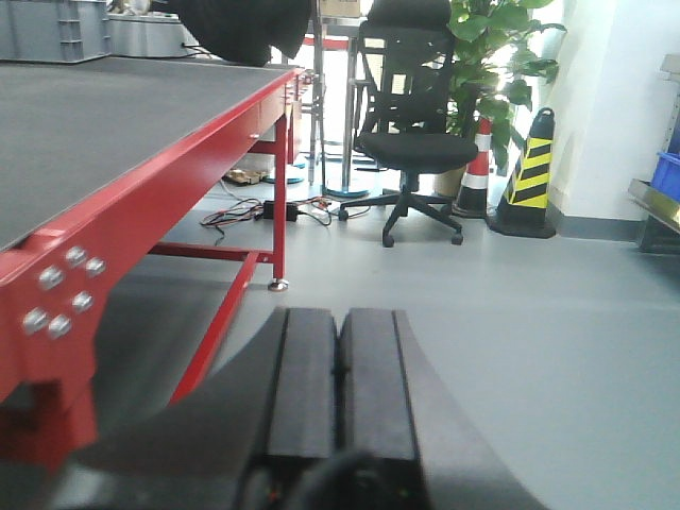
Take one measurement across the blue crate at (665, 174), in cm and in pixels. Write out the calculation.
Actual size ≈ 17.5 cm
Edges: (665, 153), (665, 193)
Size in the image = 193 - 153 = 40 px
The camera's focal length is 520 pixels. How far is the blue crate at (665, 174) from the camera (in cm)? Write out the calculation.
Depth = focal length * actual size / size in the image = 520 * 17.5 / 40 = 227.5 cm
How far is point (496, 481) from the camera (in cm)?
7.1
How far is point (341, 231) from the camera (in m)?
2.610
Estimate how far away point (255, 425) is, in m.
0.079
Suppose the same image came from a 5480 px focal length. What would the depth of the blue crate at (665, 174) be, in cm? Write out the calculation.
Depth = focal length * actual size / size in the image = 5480 * 17.5 / 40 = 2397.5 cm
